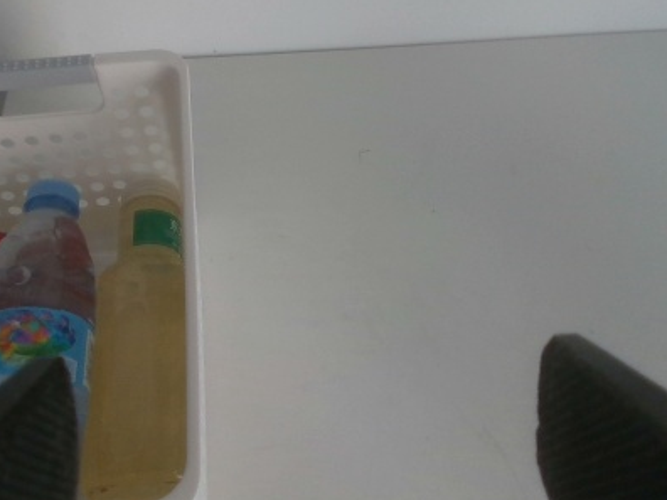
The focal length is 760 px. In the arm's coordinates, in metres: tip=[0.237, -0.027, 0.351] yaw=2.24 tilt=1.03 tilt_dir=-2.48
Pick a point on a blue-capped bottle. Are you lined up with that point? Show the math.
Blue-capped bottle: at (36, 315)
Where the gripper would land if lowered straight down: below the picture
Gap right in the picture ≈ -0.130 m
Gap up in the picture ≈ 0.145 m
Picture right, in the arm's axes = (cos(yaw), sin(yaw)) = (cos(2.24), sin(2.24)) = (-0.620, 0.784)
Picture up, in the arm's axes = (-sin(yaw), cos(yaw)) = (-0.784, -0.620)
Move = gap right * picture right + gap up * picture up = -0.130 * (-0.620, 0.784) + 0.145 * (-0.784, -0.620) = (-0.033, -0.192) m
Target = tip + move = (0.237, -0.027) + (-0.033, -0.192) = (0.204, -0.219) m
Distance to move = sqrt((-0.033)^2 + (-0.192)^2) = 0.195 m
Lined up (within 0.02 m)? 0.195 >= 0.02, so no
